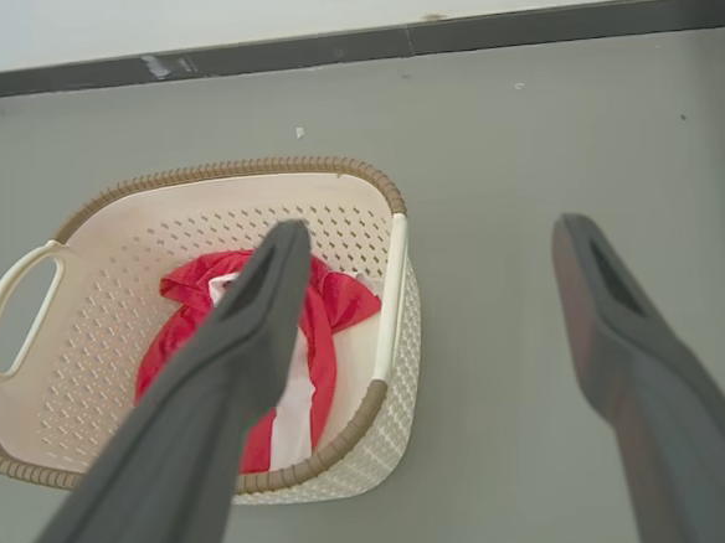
Which is more close to camera, the spot at (138, 134) or the basket at (200, 171)?

the basket at (200, 171)

Is it the case that the spot at (507, 357) is closer to the camera than the spot at (45, 289)?

yes

How much distance separates the camera from the spot at (381, 419), in centimetres?

about 35.5 cm

